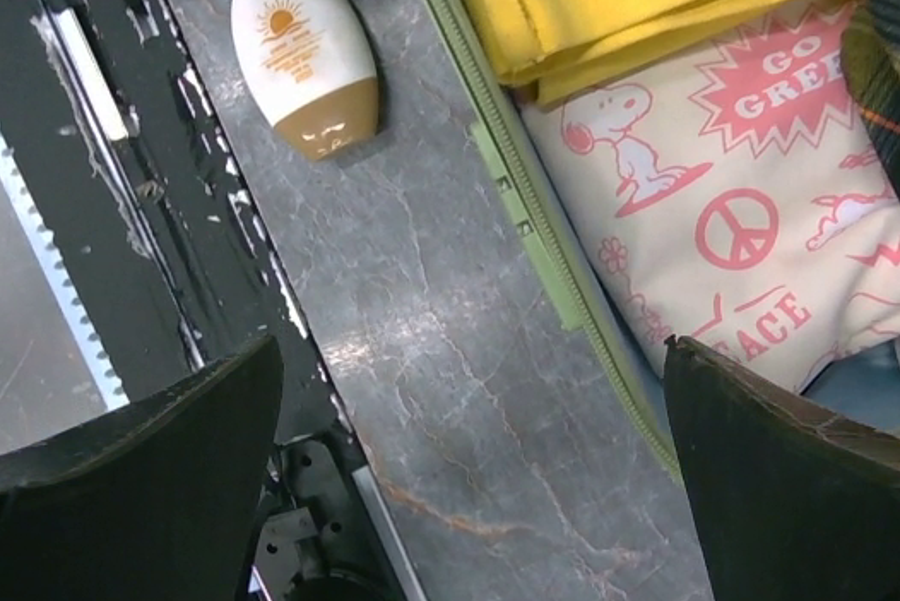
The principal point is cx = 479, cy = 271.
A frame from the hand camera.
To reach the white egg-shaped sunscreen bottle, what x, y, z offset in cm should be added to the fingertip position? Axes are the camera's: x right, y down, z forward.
(-8.1, -12.4, 15.6)
